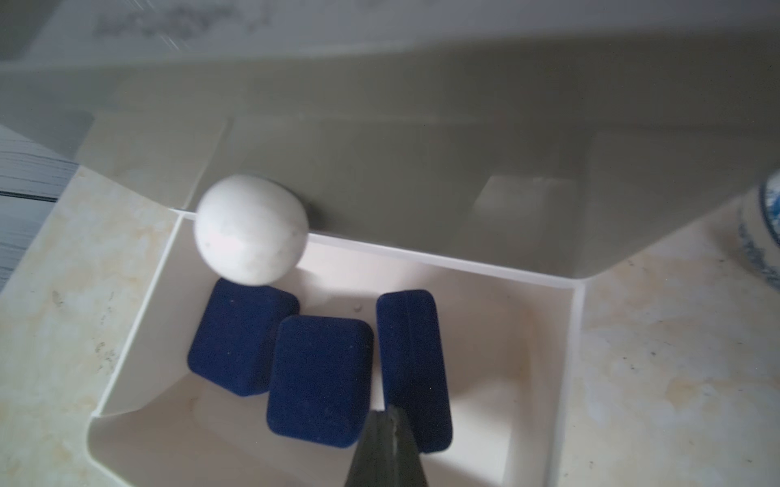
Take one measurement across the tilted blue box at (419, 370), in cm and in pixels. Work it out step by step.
Real size ≈ 2.6 cm
Edges: (382, 375), (445, 368)
Size in the image = √((445 − 382)² + (375 − 368)²) = 63 px
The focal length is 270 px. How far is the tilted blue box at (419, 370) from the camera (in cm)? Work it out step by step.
Depth = focal length × real size / size in the image = 270 × 2.6 / 63 = 11.1 cm
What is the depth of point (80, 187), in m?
0.403
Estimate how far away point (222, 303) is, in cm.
16.7
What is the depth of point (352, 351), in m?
0.140
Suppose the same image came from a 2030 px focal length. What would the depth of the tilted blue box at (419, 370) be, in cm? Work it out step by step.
Depth = focal length × real size / size in the image = 2030 × 2.6 / 63 = 83.8 cm
